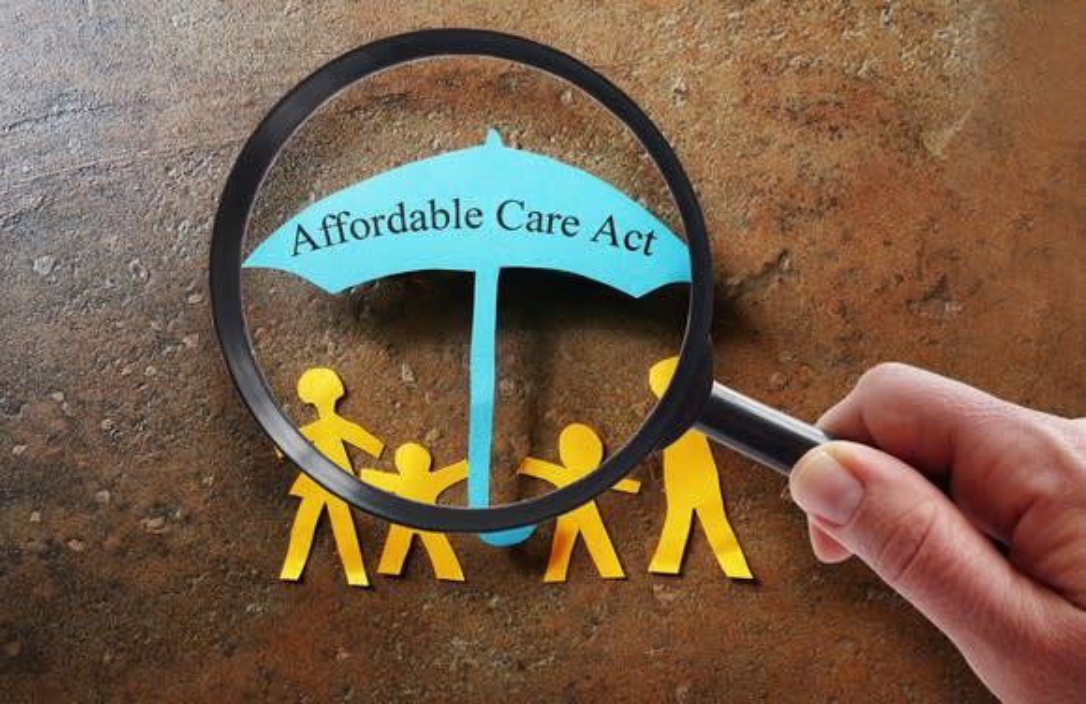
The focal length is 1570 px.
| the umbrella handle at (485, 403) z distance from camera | 38.7 centimeters. |
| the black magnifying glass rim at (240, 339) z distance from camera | 32.6 centimeters. |
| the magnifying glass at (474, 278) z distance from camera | 38.0 centimeters. |
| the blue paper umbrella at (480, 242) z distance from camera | 37.7 centimeters. |
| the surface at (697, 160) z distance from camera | 38.6 centimeters. |
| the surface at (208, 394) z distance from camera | 39.7 centimeters. |
